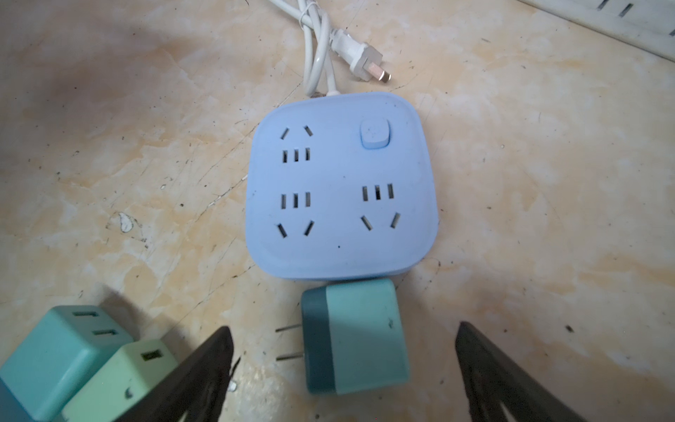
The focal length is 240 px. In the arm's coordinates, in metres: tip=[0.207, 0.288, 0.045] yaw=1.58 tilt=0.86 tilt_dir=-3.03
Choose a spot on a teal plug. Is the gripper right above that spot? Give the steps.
Teal plug: pixel (354, 353)
Going straight down, the gripper lands at: (343, 339)
Offset right in the image ≈ 0.004 m
Offset up in the image ≈ -0.005 m
Image right, in the arm's axes = (cos(yaw), sin(yaw)) = (cos(1.58), sin(1.58)) = (-0.009, 1.000)
Image up, in the arm's axes = (-sin(yaw), cos(yaw)) = (-1.000, -0.009)
Move = offset right * image right + offset up * image up = 0.004 * (-0.009, 1.000) + (-0.005) * (-1.000, -0.009) = (0.005, 0.004) m
New position = tip + move = (0.207, 0.288) + (0.005, 0.004) = (0.212, 0.292) m
Length of the move = sqrt(0.005^2 + 0.004^2) = 0.006 m
Lined up (within 0.02 m)? 0.006 < 0.02, so yes
